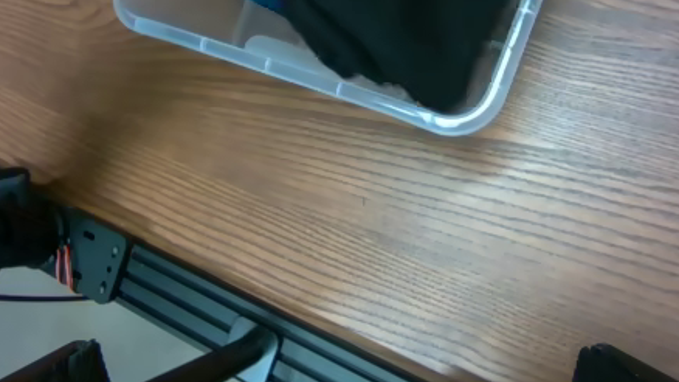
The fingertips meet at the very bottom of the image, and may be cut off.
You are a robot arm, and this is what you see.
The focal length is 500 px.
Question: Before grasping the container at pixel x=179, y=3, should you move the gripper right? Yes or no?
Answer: no

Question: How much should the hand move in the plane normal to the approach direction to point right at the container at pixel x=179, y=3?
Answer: left 124 mm and up 38 mm

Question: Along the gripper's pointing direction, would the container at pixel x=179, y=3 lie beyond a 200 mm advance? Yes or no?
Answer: yes

